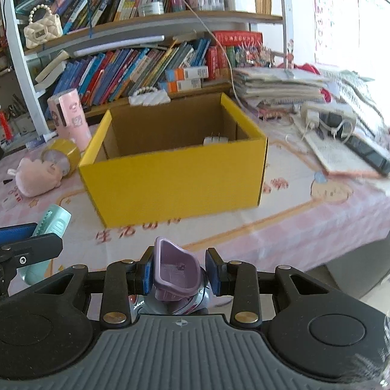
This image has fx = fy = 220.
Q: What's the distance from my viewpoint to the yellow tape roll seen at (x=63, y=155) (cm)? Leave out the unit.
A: 40.3
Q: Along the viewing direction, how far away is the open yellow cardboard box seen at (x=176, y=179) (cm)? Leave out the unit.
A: 28.6
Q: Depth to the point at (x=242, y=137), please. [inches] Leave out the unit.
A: 13.7
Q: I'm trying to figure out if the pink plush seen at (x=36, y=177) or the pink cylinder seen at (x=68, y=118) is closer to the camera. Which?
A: pink plush
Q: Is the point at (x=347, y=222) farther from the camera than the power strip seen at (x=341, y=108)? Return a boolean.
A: False
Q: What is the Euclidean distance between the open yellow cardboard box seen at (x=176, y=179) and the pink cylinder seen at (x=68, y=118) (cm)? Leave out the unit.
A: 37.5
